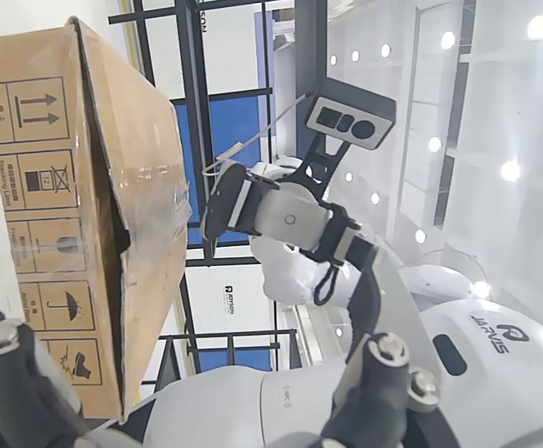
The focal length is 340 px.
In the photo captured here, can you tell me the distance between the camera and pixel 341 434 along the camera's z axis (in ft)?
0.213

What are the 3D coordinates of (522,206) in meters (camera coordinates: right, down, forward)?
(3.164, -0.217, 4.820)

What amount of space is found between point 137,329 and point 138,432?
43.8 cm

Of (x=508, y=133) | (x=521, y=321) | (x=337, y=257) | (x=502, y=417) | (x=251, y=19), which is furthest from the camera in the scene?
(x=508, y=133)

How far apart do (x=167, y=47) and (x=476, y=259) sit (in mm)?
5114

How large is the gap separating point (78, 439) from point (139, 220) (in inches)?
6.81

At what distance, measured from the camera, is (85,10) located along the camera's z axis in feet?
1.775

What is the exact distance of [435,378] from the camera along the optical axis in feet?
0.288

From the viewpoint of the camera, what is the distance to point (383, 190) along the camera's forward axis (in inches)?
270.98

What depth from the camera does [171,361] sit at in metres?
1.681

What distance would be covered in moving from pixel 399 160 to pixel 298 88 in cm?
587.7

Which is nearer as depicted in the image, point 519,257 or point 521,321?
point 521,321

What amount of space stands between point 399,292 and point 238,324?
3.620 metres

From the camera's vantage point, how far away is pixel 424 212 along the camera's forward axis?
20.489 ft

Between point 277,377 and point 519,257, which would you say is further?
point 519,257

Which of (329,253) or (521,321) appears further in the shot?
(521,321)

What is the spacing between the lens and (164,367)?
1.565 meters

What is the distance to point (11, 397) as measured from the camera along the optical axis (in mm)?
55

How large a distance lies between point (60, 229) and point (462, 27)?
6.400 m

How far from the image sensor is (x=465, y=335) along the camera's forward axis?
0.471 m

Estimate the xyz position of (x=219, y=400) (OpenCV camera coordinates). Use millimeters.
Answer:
(-78, 274, 510)

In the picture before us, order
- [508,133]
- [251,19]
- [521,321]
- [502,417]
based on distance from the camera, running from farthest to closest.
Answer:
[508,133]
[251,19]
[521,321]
[502,417]

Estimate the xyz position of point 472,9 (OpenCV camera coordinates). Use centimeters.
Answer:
(273.9, -293.6, 511.1)
